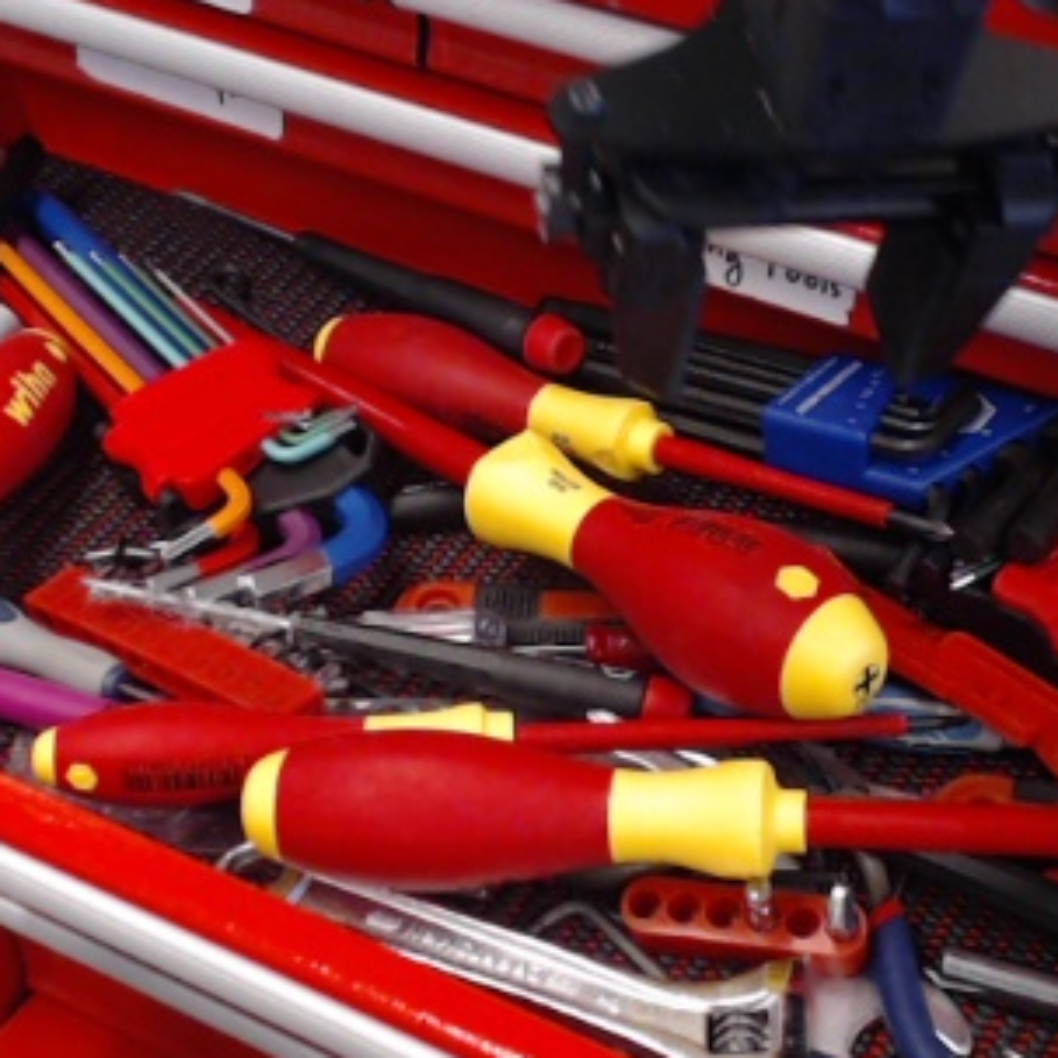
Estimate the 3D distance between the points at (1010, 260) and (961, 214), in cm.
1.2
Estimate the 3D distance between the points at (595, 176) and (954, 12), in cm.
6.7
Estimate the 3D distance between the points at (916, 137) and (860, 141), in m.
0.010
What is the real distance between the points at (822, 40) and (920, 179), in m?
0.051
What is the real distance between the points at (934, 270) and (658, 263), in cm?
6.4
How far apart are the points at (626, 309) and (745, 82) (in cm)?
4.4
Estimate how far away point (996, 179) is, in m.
0.375
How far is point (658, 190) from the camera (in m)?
0.357
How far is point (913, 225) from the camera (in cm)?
40.7
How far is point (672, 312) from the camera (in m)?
0.375
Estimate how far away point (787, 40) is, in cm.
34.2
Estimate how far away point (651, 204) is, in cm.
35.6
